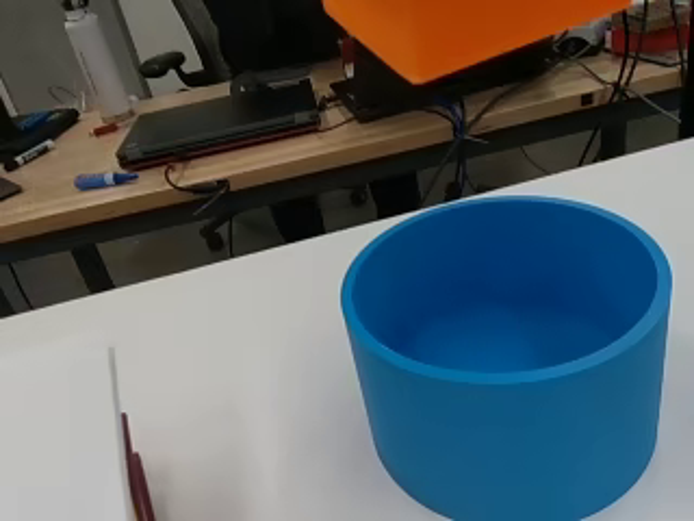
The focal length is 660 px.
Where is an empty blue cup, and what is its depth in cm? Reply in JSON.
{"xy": [508, 348], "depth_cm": 43.2}
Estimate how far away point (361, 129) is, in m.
1.115
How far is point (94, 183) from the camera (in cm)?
110.7
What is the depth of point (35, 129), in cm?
137.5
